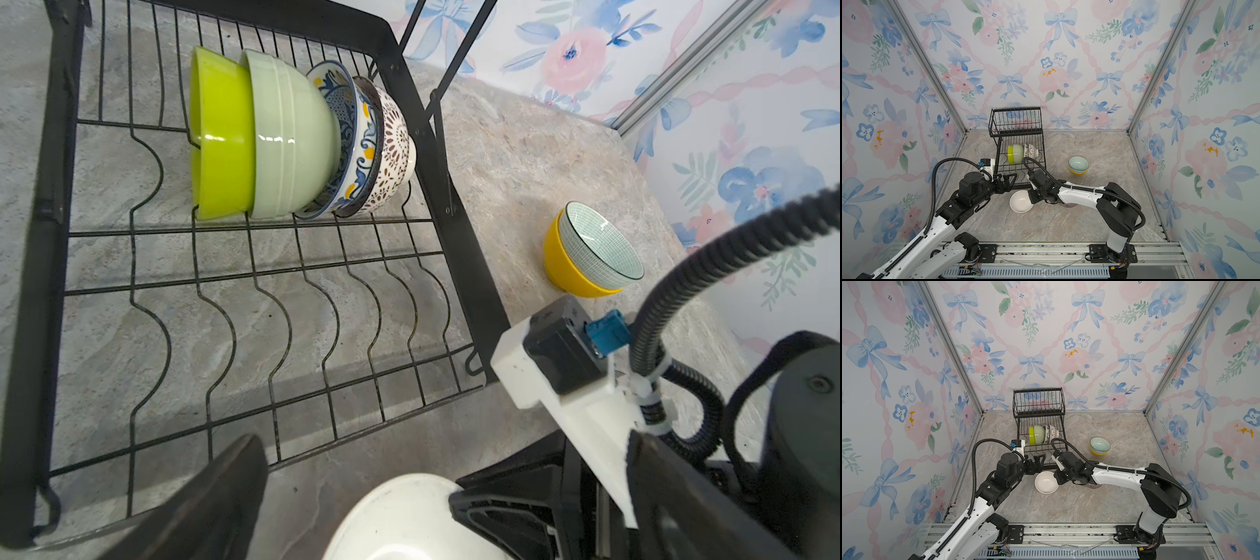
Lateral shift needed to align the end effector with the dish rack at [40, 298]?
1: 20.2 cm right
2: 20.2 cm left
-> 2
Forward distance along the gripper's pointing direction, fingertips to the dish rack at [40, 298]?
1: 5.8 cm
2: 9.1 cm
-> 2
